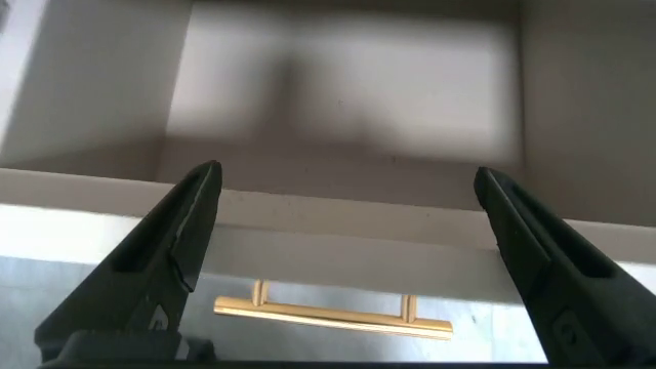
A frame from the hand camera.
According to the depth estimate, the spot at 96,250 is 131 mm from the camera.
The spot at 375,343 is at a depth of 587 mm.
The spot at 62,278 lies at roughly 620 mm from the camera.
